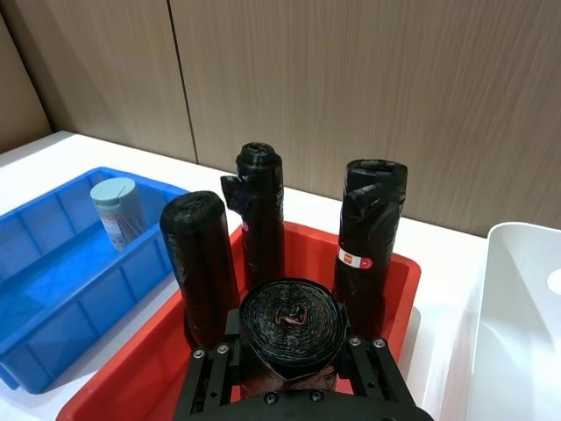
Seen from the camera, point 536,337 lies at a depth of 31.0 cm.
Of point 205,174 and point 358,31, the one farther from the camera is point 205,174.
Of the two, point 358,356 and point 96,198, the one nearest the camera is point 358,356.
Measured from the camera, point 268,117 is 49.7 cm away.
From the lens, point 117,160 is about 63.1 cm away.
